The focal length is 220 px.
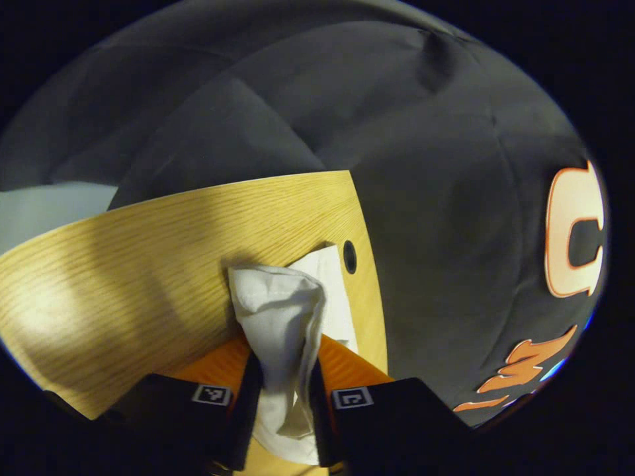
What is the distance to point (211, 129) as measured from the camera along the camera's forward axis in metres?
0.291

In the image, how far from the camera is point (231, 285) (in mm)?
119

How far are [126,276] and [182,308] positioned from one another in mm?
38

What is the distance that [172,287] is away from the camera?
9.1 cm

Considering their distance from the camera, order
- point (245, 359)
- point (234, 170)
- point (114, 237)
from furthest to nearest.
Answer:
point (234, 170)
point (245, 359)
point (114, 237)

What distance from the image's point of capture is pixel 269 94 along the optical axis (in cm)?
27.0

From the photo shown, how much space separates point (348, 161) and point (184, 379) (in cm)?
38.2

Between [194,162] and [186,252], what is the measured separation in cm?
31.0

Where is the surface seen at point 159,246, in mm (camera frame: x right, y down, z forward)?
(-83, 5, 89)

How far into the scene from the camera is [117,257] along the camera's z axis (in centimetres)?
6.7

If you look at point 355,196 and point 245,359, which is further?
point 355,196

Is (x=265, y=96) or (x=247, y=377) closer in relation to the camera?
(x=247, y=377)

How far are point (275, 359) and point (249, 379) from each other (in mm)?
27

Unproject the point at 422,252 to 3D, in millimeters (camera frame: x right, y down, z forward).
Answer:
(189, 29, 346)

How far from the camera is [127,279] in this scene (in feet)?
0.229

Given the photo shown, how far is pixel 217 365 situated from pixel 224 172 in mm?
353

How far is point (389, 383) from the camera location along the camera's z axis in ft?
0.216

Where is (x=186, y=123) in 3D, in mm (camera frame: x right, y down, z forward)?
(-220, -235, 268)

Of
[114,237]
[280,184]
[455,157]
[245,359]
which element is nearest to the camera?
[114,237]

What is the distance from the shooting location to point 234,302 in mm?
118

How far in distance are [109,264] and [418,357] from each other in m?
0.606

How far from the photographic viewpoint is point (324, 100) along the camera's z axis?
10.82 inches
